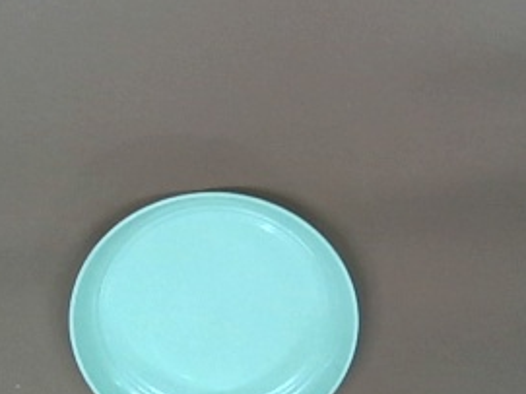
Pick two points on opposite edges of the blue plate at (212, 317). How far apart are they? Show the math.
Real span ≈ 19.7 cm
Edges: (70, 320), (358, 320)
Apparent span = 358 - 70 = 288 px
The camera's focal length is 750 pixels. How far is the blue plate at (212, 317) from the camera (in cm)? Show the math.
Distance from the camera = focal length * real span / apparent span = 750 * 19.7 / 288 = 51.3 cm
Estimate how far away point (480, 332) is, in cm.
55.8
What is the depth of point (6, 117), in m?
0.490
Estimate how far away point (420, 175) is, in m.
0.519
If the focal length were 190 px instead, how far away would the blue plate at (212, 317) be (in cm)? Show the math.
Distance from the camera = focal length * real span / apparent span = 190 * 19.7 / 288 = 13.0 cm
